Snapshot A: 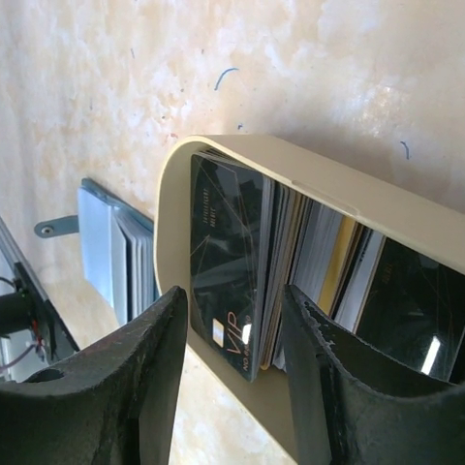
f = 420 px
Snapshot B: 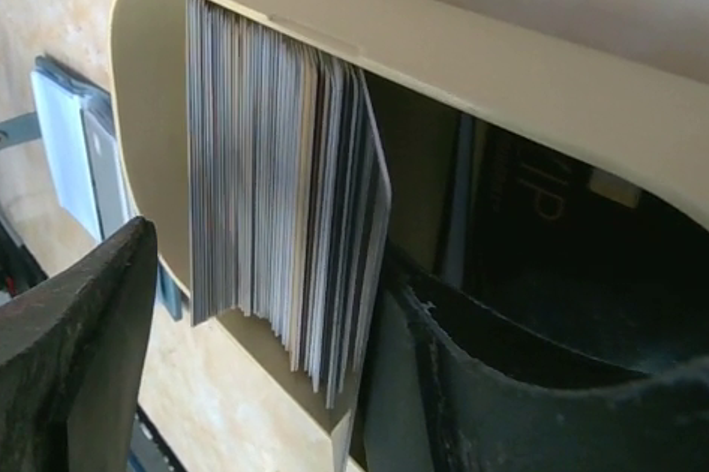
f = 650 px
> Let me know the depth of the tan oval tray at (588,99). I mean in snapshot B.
About 9.0 centimeters.
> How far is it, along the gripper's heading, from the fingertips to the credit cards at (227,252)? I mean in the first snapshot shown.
About 2.2 centimeters.
